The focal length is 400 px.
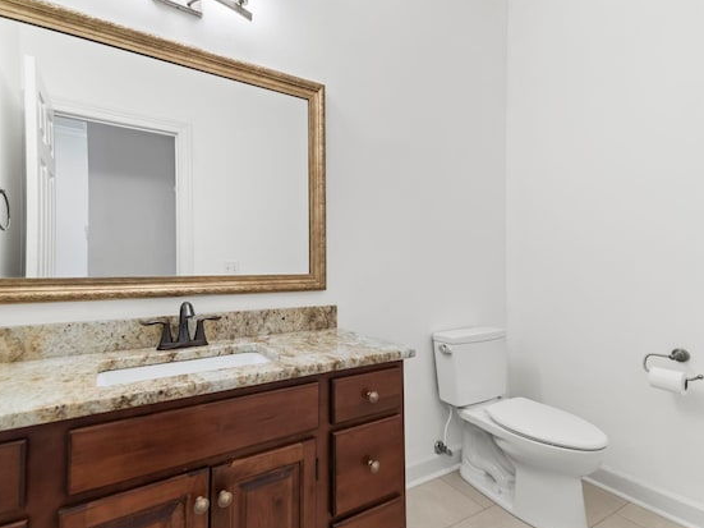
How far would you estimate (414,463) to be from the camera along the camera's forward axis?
1998 mm

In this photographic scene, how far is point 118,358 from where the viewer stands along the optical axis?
1174mm

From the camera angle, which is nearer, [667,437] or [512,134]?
[667,437]

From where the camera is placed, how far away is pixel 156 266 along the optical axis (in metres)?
1.38

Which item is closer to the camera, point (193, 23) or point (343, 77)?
point (193, 23)

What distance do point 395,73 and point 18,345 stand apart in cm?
182

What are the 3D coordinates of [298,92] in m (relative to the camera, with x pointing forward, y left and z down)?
(1.66, 0.22, -0.71)

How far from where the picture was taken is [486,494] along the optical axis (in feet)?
6.25

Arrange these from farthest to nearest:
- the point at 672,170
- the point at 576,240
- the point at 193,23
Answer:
1. the point at 576,240
2. the point at 672,170
3. the point at 193,23

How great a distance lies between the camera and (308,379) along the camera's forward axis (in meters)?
1.10

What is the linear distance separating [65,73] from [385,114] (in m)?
1.23

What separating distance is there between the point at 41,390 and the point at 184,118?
983mm

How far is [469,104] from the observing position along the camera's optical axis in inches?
87.9

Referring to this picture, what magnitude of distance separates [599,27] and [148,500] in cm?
264

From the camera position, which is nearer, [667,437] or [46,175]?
[46,175]

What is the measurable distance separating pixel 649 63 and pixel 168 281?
226cm

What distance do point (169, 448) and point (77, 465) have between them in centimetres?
17

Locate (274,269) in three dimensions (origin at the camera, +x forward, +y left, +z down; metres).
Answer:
(1.60, 0.31, 0.02)

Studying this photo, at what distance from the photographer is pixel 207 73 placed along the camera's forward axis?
4.85 ft

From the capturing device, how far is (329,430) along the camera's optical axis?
1132mm

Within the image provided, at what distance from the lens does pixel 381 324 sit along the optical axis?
189cm

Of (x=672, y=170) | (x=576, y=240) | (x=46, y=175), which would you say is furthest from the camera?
(x=576, y=240)

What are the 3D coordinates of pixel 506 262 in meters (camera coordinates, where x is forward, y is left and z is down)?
(2.44, -0.95, -0.01)
